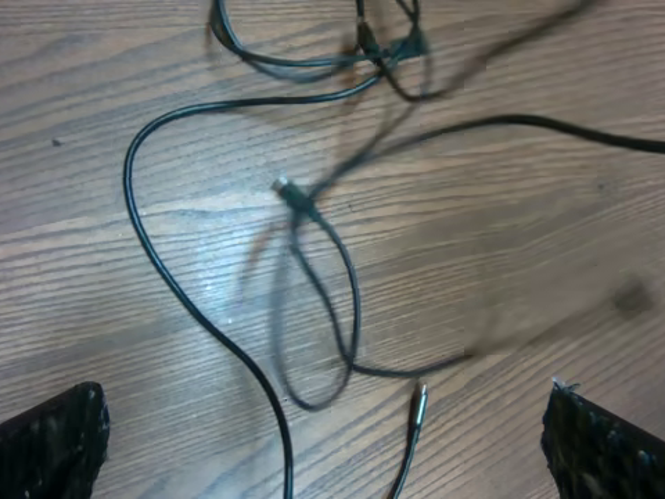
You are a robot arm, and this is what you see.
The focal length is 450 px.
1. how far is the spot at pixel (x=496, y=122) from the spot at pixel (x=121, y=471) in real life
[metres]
About 0.386 metres apart.
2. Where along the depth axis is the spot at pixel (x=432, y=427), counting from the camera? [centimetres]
33.5 centimetres.
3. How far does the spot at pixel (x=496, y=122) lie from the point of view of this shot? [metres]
I'd say 0.396 metres.
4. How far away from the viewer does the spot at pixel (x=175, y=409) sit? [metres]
0.278 metres, roughly.
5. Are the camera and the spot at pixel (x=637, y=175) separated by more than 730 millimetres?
Nope
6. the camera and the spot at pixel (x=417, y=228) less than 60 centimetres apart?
Yep
